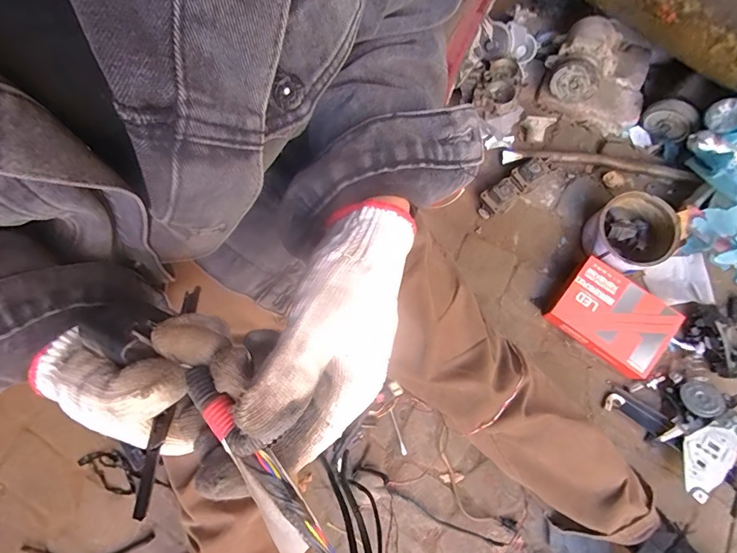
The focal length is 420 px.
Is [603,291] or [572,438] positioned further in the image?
[603,291]

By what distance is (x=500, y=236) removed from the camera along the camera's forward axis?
930mm

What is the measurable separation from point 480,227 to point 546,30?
518 mm

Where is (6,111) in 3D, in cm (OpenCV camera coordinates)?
(-16.4, -7.5, 19.1)

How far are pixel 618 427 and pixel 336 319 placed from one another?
2.799 ft

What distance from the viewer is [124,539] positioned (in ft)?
2.690

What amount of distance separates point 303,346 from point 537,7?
1171mm

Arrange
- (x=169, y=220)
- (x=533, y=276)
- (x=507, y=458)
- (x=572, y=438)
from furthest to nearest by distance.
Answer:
1. (x=533, y=276)
2. (x=507, y=458)
3. (x=572, y=438)
4. (x=169, y=220)

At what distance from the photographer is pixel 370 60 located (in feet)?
0.978

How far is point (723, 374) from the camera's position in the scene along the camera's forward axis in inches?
32.60

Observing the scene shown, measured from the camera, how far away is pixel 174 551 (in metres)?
0.808

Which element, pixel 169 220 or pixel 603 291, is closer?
pixel 169 220

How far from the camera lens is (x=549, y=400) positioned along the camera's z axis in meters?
0.665

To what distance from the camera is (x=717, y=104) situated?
853mm

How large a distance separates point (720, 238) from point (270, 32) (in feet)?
3.394

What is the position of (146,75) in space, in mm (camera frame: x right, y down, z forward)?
(-81, -73, 153)

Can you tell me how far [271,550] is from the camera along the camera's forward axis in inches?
23.50

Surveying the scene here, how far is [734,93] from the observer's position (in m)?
0.828

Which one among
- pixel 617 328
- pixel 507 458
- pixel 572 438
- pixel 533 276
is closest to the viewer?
pixel 572 438

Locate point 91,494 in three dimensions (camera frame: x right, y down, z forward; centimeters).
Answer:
(-55.7, 43.8, 84.8)

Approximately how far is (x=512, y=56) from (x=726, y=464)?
0.918 metres

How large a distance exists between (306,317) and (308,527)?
93 millimetres
